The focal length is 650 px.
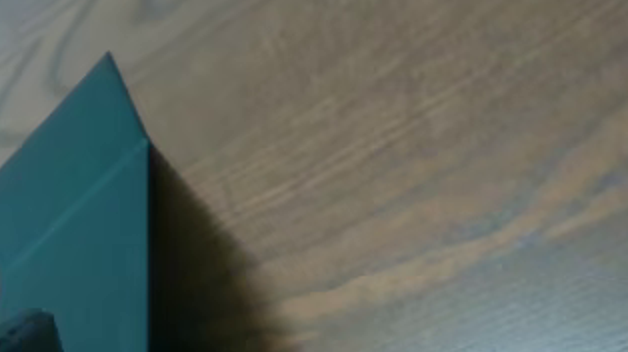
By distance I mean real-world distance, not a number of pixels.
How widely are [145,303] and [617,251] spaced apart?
253 mm

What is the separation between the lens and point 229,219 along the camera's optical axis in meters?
0.42

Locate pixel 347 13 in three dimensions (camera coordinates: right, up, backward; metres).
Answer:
(0.019, 0.093, -0.365)

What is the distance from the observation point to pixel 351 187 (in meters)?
0.37

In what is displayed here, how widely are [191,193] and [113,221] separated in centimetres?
5.6

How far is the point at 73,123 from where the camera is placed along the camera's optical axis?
1.633ft

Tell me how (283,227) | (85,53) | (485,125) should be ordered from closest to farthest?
(485,125) < (283,227) < (85,53)

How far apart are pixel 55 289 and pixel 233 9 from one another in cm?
22.9

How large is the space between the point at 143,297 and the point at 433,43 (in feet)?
0.71

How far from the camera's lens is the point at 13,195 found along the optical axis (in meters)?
0.54

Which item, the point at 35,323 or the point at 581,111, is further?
the point at 581,111

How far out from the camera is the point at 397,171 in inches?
13.77

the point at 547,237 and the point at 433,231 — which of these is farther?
the point at 433,231

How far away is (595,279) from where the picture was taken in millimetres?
294

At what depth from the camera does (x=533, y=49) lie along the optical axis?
0.31 m

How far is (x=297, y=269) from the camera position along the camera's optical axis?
1.272ft

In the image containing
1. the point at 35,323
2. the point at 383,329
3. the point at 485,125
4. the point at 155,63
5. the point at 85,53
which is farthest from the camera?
the point at 85,53

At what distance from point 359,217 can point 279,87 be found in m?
0.09

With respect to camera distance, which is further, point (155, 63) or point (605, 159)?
point (155, 63)

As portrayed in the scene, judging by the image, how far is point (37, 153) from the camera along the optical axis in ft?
1.71

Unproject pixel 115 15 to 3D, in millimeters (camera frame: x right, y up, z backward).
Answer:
(-143, 117, -473)

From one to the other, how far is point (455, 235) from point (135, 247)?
0.20 metres

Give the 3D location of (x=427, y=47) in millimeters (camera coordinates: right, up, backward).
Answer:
(61, 69, -338)
